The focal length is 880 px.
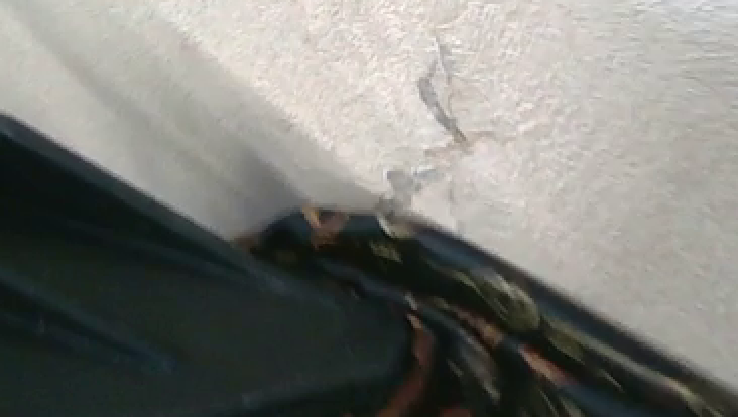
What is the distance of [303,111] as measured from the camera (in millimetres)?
159

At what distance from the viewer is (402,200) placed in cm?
15.0

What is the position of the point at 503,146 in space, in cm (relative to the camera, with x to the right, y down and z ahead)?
(2.0, -0.9, 12.6)

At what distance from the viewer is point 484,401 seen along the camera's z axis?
14.6 centimetres

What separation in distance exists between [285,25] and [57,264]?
5.5 cm

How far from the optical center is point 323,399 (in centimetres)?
14.2

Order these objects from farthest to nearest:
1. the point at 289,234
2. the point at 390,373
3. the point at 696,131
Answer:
the point at 289,234, the point at 390,373, the point at 696,131

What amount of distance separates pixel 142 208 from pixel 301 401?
4.1 cm

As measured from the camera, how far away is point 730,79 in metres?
0.10

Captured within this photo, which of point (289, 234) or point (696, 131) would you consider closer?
point (696, 131)

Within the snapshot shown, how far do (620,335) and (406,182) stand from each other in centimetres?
4.4

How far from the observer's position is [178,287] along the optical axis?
0.15 m

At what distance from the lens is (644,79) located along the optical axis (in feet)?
0.34

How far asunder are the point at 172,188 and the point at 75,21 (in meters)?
0.04

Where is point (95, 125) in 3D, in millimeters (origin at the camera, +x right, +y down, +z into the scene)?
(-64, -19, 225)

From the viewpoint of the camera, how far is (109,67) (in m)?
0.20

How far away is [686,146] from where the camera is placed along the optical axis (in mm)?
103

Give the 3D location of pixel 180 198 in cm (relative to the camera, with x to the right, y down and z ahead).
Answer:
(-4.2, -0.2, 21.1)

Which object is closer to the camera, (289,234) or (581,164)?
(581,164)

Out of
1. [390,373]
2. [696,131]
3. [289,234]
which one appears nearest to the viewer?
[696,131]

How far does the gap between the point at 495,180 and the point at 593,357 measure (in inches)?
1.21

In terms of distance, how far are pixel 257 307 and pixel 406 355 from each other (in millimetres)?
27
